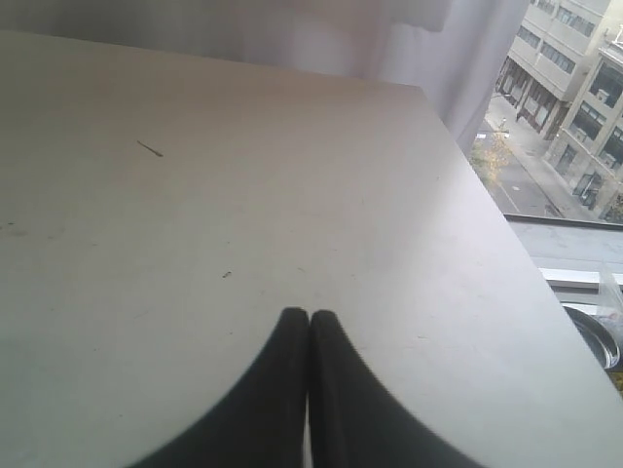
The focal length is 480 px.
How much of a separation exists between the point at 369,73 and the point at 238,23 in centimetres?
20.3

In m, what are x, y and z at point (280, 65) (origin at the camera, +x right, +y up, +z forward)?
(-0.043, 0.217, 0.711)

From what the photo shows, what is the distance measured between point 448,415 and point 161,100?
0.454m

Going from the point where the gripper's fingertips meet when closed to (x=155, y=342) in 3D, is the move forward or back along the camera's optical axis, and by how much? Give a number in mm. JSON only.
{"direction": "forward", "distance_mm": 171}

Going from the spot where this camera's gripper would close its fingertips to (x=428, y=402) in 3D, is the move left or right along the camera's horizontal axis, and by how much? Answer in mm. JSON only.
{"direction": "right", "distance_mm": 70}

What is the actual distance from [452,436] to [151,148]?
1.192ft

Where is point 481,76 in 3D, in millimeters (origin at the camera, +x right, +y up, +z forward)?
(261, 207, 734)

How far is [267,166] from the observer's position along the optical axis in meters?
0.473

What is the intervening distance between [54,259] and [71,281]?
0.027 m

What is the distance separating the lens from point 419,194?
46.3cm

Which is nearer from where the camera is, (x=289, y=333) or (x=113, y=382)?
(x=289, y=333)

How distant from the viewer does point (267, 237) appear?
1.259ft

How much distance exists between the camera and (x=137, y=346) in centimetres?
28.8

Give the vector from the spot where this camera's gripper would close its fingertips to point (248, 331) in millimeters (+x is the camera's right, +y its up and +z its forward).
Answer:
(-38, -44, 186)

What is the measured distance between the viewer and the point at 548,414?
0.927 ft

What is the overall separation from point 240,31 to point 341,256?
43.7 centimetres

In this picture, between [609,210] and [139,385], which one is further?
[609,210]

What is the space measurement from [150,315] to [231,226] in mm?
105

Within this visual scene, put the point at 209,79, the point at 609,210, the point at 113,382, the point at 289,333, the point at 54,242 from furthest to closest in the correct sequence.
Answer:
1. the point at 609,210
2. the point at 209,79
3. the point at 54,242
4. the point at 113,382
5. the point at 289,333

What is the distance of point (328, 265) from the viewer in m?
0.365

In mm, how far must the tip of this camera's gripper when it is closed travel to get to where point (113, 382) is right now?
192

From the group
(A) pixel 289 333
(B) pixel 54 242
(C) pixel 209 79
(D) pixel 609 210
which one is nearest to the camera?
(A) pixel 289 333

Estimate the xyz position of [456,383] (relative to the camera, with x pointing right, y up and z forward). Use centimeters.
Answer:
(8.9, -10.4, 29.3)

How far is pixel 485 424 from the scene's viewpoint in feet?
0.896

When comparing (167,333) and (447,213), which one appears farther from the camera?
(447,213)

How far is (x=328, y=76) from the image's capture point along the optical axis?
691 millimetres

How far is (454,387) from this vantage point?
0.290 m
